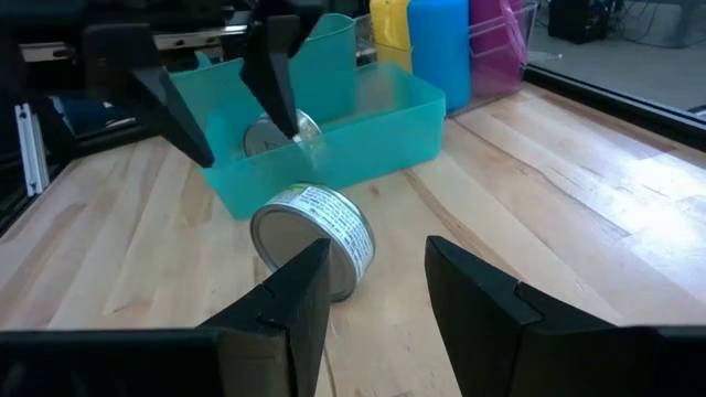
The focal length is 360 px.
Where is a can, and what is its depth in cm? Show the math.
Pixel: (310, 213)
Edges: (259, 209), (369, 263)
Size in the image = sqrt((369 - 259)^2 + (263 - 209)^2) = 123 px
Actual size ≈ 8.0 cm
Distance = focal length * actual size / size in the image = 360 * 8.0 / 123 = 23.4 cm
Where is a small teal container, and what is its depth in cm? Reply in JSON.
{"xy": [391, 116], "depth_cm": 33.8}
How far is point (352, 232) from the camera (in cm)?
22.6
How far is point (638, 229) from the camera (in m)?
0.258
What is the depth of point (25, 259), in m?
0.394
